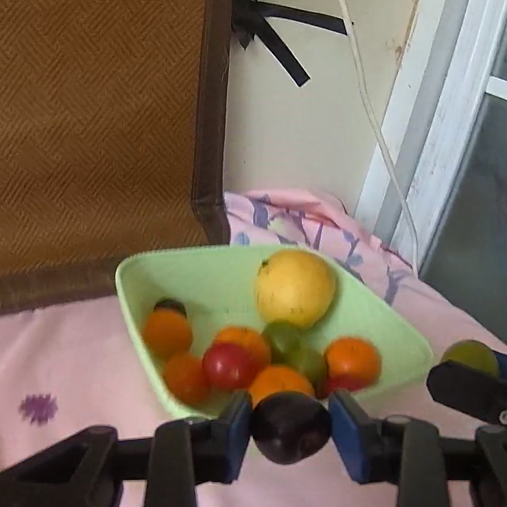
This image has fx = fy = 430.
How far from the yellow fruit located at [293, 286] is the light green basket located at [213, 279], in millimetres? No need to be exact. Leave out the unit. 67
Tell me the width of the yellow fruit located at [293, 286] in the real world. Answer in millimetres. No need to be exact. Leave out the unit. 60
how long the orange located at [348, 357] in real life
Answer in millimetres. No need to be exact. Leave out the unit. 39
Report the depth value at the yellow fruit located at [293, 286]. Answer in millimetres. No need to be exact. Leave out the unit. 307
What is the depth value of the light green basket located at [213, 279], in millimetres? No need to be exact. Leave out the unit. 332
